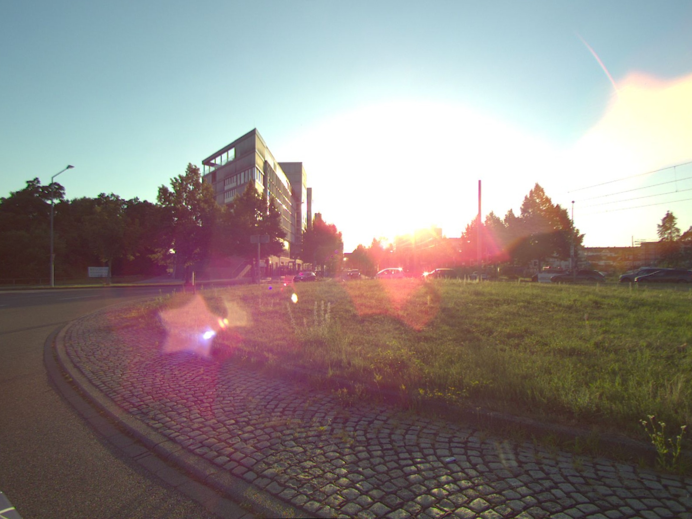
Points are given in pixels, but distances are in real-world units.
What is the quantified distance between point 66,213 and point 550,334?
7967 cm

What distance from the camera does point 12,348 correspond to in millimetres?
7396

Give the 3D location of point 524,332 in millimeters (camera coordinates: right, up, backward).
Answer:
(3004, -1205, -7557)

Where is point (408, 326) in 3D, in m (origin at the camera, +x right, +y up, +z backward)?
(1.23, -1.30, -8.71)

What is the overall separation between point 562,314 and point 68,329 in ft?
36.9

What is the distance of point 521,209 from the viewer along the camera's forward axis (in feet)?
240

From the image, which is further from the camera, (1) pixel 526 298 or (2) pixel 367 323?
(1) pixel 526 298

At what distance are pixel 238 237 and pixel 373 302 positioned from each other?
40490mm

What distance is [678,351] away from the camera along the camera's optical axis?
230 inches

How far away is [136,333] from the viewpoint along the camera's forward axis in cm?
865

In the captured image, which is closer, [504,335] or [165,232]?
[504,335]

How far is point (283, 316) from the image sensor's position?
10.3 m

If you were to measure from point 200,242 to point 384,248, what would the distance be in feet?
134

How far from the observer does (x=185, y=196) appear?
48.1m

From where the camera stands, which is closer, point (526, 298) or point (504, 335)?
point (504, 335)

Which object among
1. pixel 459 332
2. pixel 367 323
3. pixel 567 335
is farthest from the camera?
pixel 367 323

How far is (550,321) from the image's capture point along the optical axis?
908 centimetres

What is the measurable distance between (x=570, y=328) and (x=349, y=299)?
6924 millimetres

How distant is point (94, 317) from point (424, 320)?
9.13 meters

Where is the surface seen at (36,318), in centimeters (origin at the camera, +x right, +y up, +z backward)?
(-940, -173, -1244)

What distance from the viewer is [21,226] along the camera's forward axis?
55645mm

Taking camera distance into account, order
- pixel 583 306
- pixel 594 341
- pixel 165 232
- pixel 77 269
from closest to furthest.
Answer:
pixel 594 341, pixel 583 306, pixel 165 232, pixel 77 269

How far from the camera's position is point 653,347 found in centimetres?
621
